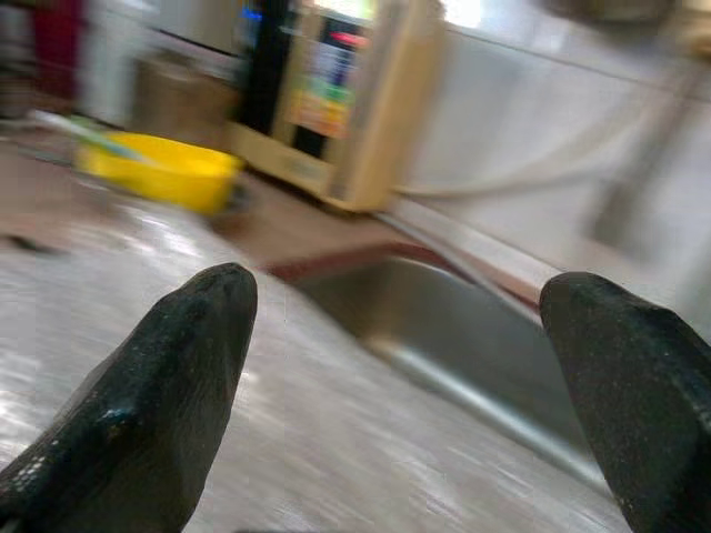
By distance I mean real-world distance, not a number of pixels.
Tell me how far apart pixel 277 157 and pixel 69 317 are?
41.1 centimetres

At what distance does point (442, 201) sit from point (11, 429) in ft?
1.861

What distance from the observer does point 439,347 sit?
1.909 feet

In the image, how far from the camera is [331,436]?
171 mm

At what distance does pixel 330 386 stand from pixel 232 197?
11.14 inches

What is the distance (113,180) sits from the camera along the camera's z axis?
35.0 cm

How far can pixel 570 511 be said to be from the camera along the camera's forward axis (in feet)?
0.612

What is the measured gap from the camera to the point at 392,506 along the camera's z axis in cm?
15.3

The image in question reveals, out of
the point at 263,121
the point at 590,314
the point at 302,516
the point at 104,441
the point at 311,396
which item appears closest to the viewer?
the point at 104,441

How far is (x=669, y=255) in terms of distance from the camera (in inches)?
19.94

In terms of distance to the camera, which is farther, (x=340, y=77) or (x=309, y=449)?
(x=340, y=77)

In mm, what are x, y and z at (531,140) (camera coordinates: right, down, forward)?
(229, -155, 574)

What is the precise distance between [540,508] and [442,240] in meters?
0.488

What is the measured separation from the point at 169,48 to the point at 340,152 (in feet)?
0.781

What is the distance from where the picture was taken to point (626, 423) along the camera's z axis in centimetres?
7.3

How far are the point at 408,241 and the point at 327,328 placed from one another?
1.195 feet

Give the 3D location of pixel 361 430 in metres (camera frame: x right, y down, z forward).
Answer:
(0.003, 0.068, 0.180)

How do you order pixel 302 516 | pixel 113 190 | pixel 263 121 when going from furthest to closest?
pixel 263 121 > pixel 113 190 > pixel 302 516

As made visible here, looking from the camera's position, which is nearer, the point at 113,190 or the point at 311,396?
the point at 311,396

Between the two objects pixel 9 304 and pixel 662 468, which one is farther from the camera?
pixel 9 304

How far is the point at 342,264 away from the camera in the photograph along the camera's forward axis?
481 mm

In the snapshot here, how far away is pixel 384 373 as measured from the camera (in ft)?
0.746

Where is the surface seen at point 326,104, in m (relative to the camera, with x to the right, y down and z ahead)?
(-0.034, -0.187, 0.536)
